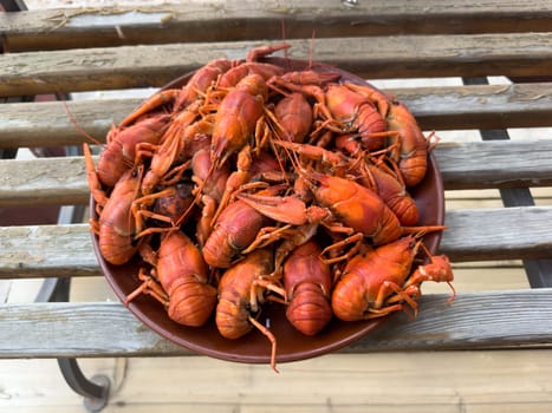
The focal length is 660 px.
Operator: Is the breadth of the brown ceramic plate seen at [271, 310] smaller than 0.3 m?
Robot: yep
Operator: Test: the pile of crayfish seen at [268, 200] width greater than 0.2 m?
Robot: yep
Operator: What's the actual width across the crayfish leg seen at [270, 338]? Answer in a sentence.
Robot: The physical width of the crayfish leg seen at [270, 338] comes out to 0.004 m.
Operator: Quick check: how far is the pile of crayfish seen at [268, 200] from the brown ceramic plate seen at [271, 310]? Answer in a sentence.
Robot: A straight line from the pile of crayfish seen at [268, 200] to the brown ceramic plate seen at [271, 310] would be 0.087 m long.
